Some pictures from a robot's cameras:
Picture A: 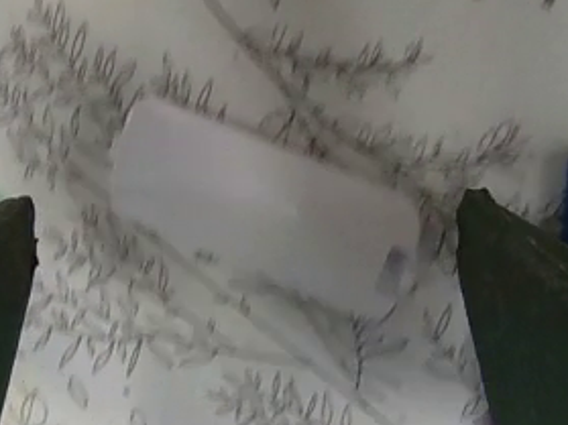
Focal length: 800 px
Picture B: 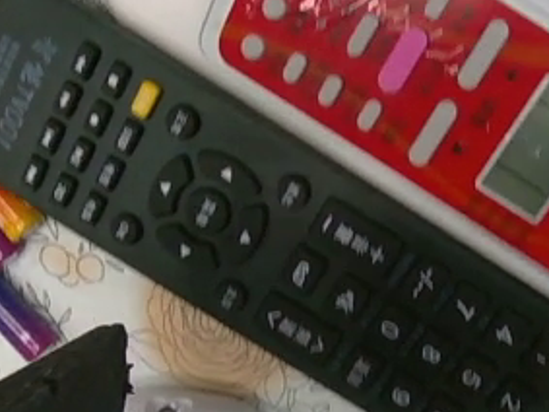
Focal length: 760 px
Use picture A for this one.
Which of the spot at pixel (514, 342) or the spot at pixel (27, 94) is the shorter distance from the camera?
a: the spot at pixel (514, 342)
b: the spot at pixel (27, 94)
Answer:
a
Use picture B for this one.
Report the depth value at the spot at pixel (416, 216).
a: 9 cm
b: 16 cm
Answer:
b
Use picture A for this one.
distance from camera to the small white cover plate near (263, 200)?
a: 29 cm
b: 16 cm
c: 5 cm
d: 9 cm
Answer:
b
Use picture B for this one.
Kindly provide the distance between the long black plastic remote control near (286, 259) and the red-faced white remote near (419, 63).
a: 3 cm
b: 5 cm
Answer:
b
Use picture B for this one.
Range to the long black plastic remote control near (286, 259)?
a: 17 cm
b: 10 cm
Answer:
a
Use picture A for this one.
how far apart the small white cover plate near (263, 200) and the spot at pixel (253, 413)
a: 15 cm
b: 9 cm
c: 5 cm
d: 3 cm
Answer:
c
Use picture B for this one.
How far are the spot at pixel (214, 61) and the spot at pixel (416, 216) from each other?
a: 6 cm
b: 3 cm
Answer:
a
